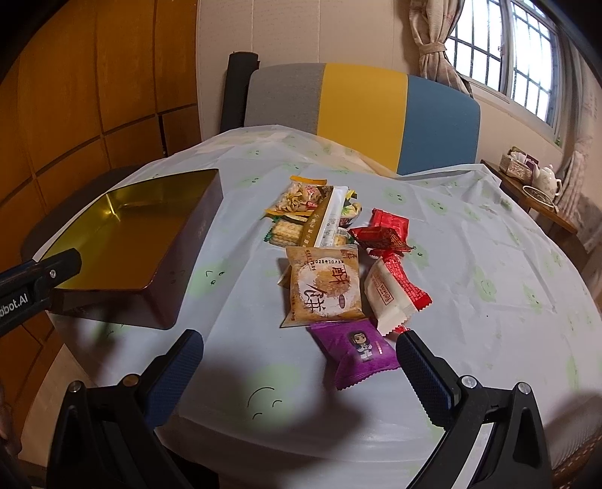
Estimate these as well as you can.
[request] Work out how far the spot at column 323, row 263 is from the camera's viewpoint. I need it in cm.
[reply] 21.6 centimeters
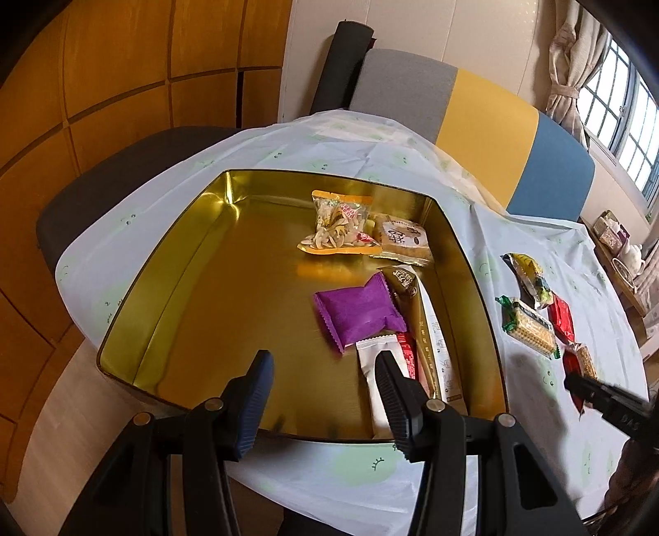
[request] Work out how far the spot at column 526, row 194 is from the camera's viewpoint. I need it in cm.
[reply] 72.3 centimeters
